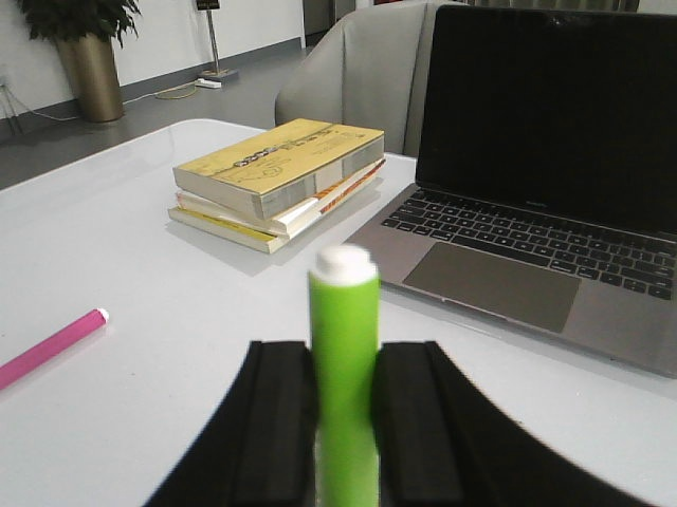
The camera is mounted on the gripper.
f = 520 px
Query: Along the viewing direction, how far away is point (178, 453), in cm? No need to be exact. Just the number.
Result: 34
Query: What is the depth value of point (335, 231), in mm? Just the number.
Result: 585
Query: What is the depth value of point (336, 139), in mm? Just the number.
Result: 649
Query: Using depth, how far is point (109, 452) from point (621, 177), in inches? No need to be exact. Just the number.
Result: 21
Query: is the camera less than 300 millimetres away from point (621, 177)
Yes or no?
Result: No.
